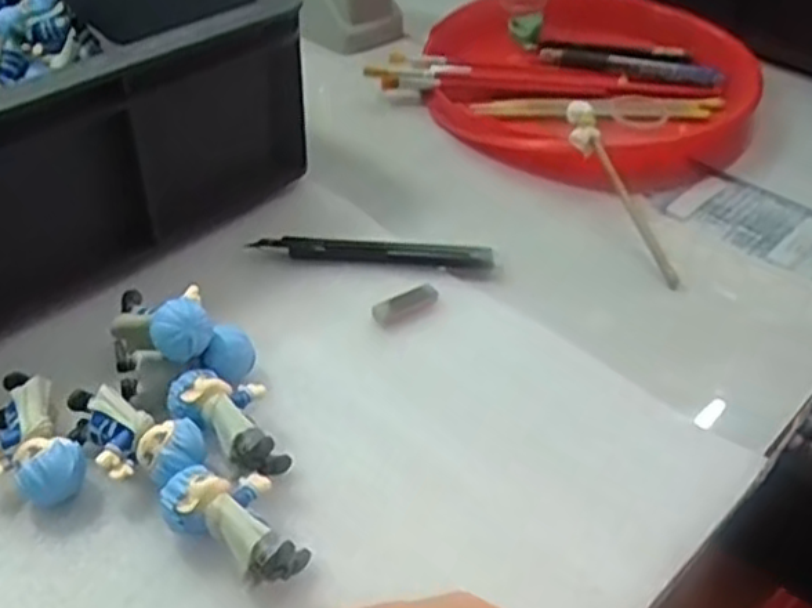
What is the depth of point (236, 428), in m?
0.37
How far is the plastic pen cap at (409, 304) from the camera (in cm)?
45.9
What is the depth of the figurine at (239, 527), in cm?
34.2
